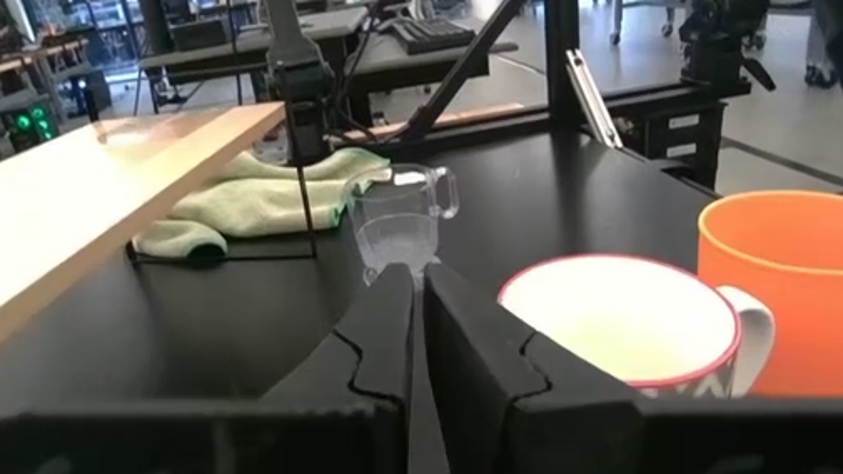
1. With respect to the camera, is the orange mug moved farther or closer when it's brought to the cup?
Closer
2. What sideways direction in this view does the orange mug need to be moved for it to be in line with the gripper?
Left
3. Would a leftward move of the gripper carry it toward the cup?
No
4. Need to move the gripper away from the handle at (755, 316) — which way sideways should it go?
Left
